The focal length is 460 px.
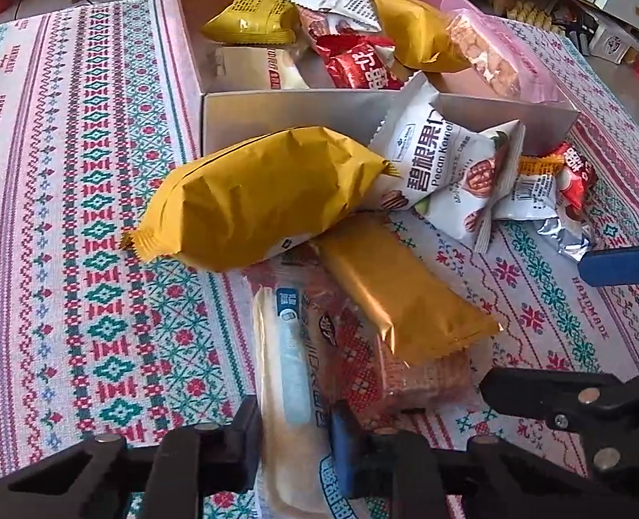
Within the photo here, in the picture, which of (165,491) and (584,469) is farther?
(584,469)

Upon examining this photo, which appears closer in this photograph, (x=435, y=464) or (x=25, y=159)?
(x=435, y=464)

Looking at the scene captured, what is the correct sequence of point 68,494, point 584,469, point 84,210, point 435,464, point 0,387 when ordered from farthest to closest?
point 84,210, point 584,469, point 0,387, point 435,464, point 68,494

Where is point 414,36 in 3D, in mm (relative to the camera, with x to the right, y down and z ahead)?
(69, -161, 294)

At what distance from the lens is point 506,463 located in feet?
0.282

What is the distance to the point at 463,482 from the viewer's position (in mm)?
87

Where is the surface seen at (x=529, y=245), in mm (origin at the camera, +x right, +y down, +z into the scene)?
(120, -10, 241)

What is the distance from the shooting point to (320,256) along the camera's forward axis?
0.196 metres

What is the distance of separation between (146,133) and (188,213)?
120 millimetres

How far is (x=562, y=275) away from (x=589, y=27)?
67.55 inches

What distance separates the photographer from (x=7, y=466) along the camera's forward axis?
0.414 ft

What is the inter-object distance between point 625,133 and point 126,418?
0.499m

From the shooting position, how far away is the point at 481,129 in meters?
0.257

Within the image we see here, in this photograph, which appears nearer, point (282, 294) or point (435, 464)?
point (435, 464)

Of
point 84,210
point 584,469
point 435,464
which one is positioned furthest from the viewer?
point 84,210

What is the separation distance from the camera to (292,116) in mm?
211

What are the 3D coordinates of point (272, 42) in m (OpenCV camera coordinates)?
(-0.029, -0.145, 0.277)

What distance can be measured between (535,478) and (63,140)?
263 mm

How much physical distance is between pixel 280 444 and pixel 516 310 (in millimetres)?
143

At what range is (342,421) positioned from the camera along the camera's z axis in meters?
0.119

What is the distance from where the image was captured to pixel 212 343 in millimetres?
176

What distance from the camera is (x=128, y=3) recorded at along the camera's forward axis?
0.323 m

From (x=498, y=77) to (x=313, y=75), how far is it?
12.4 centimetres
